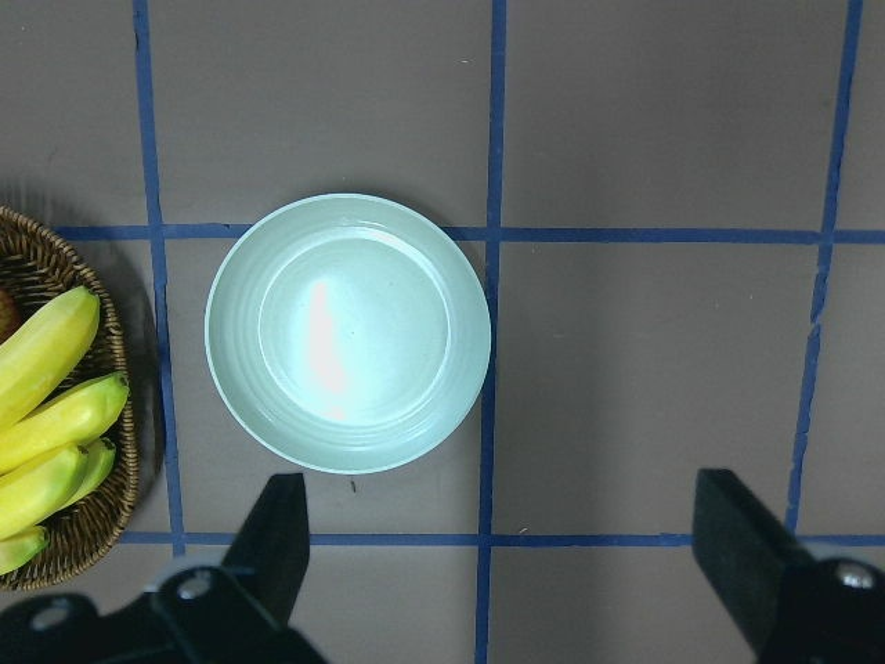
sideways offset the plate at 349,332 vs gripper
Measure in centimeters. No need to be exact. 9 centimeters to the left
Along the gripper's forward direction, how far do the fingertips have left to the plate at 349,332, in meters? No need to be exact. about 0.30 meters
